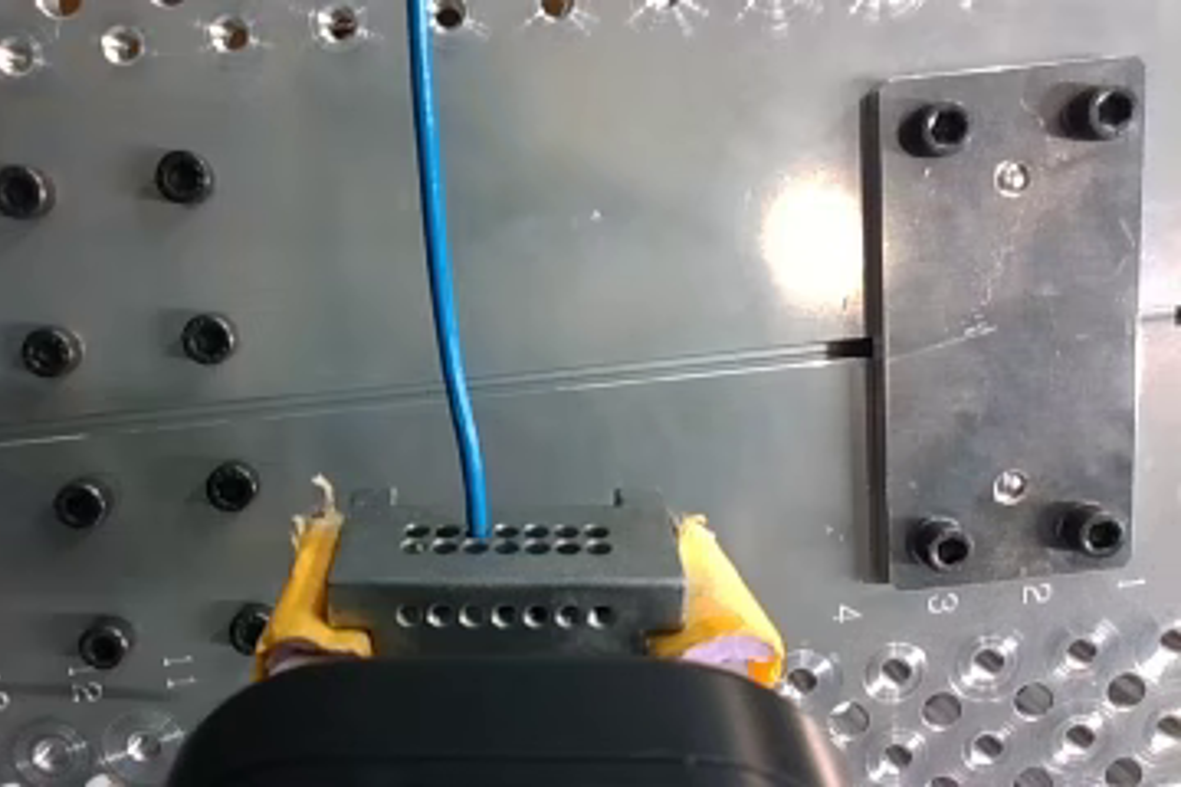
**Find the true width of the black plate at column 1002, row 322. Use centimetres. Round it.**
approximately 5 cm

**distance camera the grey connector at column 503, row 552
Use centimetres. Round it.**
approximately 12 cm

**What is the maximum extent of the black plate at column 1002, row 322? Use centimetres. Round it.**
approximately 10 cm

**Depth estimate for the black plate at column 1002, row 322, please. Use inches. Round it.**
approximately 8 in

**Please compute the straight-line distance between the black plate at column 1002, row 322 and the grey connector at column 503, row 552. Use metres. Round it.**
approximately 0.13 m

